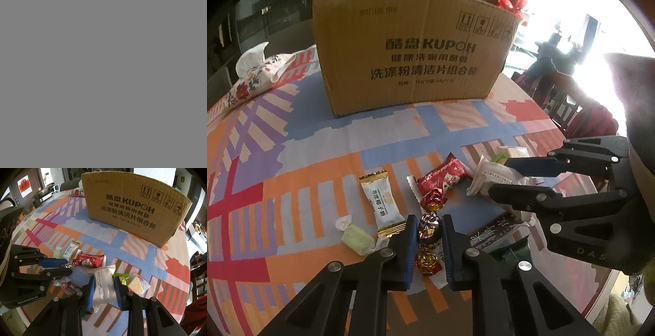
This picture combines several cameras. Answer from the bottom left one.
Taking depth into account, what's the distance between the green wrapper seen at (121, 277) and the surface at (48, 299)? Report lengths in m. Leave out the unit.
Answer:
0.16
What's the distance to the white snack packet seen at (103, 287) from the camera position? Report lengths in m. Leave out the unit.
Answer:
0.11
Range to the surface at (153, 288)? Report lengths in m. Leave out the unit.
Answer:
0.13
Depth of the surface at (115, 248) minus depth of the triangular cracker packet seen at (137, 286)? Report lengths in m. Leave out the unit.
Answer:
0.05
Need depth of the green wrapper seen at (121, 277) from the camera. Report lengths in m. Leave out the unit.
Answer:
0.13
Does the camera see the surface at (116, 226) from a shorter distance than the surface at (123, 251)? (Y/N)
Answer:
N.
Please compare the surface at (48, 299) and the surface at (37, 278) and say which is nearer to the camera.
Answer:
surface at (37, 278)
For this image, determine the depth of the surface at (139, 314). Report lengths in m. Leave out the unit.
Answer:
0.05
